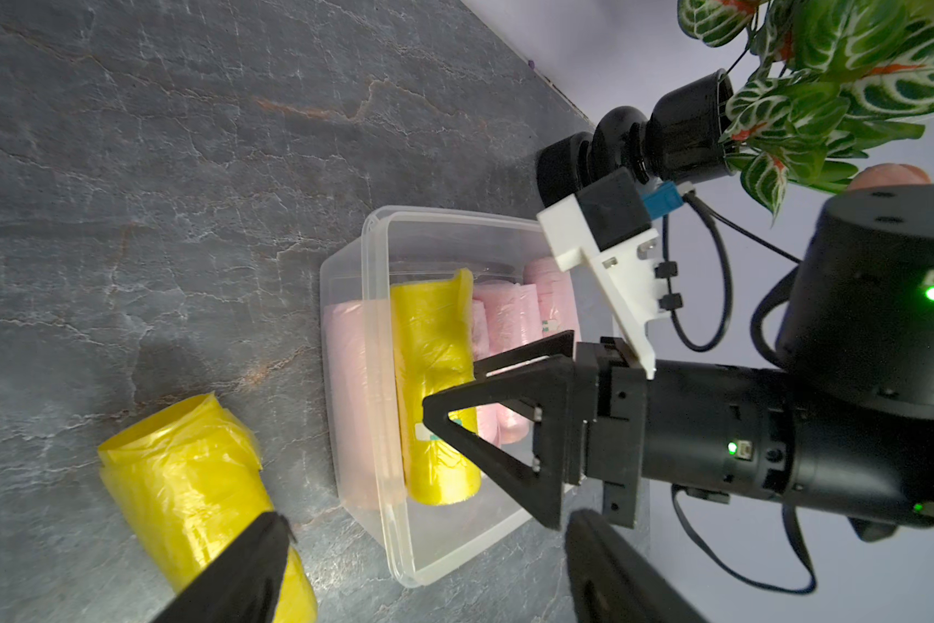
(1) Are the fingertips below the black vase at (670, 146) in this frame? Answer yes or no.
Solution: Yes
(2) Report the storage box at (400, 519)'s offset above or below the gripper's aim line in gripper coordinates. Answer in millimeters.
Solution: 83 millimeters down
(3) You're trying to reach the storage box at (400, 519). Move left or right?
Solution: Left
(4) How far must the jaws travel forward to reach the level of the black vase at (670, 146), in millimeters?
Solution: 324 millimeters
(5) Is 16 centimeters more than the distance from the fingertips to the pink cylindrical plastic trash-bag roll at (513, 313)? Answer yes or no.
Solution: No
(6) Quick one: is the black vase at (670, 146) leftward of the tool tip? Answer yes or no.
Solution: No
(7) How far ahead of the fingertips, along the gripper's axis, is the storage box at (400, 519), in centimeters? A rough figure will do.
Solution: 6 centimeters
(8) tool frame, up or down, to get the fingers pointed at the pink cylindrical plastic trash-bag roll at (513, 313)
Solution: Down
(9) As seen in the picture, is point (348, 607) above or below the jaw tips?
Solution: Below
